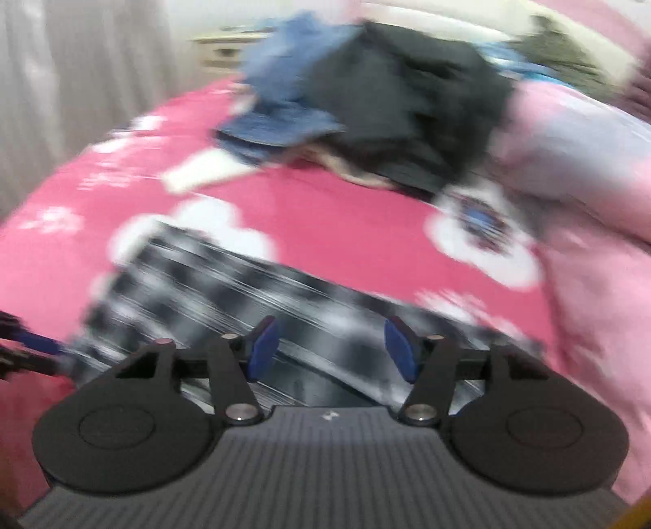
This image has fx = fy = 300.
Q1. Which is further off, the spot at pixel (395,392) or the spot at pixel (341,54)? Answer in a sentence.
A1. The spot at pixel (341,54) is the farther one.

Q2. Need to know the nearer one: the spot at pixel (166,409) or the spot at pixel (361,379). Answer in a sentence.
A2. That would be the spot at pixel (166,409).

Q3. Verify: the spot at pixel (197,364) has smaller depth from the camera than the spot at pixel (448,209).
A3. yes

